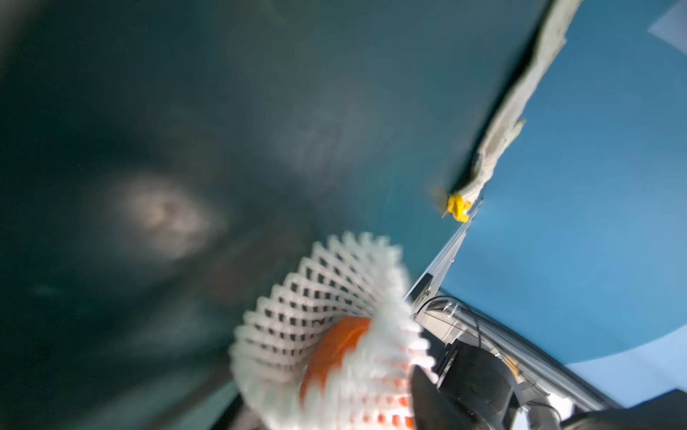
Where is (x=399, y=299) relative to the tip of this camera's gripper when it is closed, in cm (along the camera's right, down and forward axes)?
(2.5, -2.4, 0.4)

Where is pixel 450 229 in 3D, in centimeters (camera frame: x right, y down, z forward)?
(15.6, -0.1, 33.7)

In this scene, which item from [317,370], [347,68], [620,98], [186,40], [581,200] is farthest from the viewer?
[581,200]

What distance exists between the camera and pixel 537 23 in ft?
0.579

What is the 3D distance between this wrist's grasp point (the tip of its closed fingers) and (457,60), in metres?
0.135

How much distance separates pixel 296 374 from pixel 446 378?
0.276 meters

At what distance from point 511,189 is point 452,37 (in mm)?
404

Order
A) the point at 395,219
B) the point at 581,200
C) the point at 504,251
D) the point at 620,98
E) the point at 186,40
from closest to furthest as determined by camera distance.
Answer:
the point at 186,40 < the point at 395,219 < the point at 620,98 < the point at 581,200 < the point at 504,251

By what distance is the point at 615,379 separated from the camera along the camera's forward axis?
1.521ft

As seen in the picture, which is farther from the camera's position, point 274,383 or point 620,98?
point 620,98

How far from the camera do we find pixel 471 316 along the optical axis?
1.963 ft

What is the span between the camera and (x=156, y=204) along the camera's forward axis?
0.045 meters

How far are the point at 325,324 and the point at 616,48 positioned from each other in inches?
16.88

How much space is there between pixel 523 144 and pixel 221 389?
1.526ft

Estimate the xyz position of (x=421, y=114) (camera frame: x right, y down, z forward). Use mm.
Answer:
(37, -49, 109)

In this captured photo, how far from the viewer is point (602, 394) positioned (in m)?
0.498

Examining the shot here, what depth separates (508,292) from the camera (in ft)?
1.717

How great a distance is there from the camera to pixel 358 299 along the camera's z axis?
102 mm

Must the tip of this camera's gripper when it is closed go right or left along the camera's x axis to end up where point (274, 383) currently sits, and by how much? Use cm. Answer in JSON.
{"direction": "left", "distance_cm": 2.2}

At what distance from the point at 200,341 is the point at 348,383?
0.049m

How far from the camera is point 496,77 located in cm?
16.8

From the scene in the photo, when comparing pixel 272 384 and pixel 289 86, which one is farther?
pixel 272 384

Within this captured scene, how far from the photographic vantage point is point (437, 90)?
108mm

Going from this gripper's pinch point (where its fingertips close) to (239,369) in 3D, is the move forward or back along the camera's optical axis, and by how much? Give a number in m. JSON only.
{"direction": "back", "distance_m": 0.017}

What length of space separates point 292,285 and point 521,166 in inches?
17.50

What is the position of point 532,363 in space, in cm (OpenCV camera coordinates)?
(43.7, 27.9, 54.2)

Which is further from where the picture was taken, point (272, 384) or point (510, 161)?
point (510, 161)
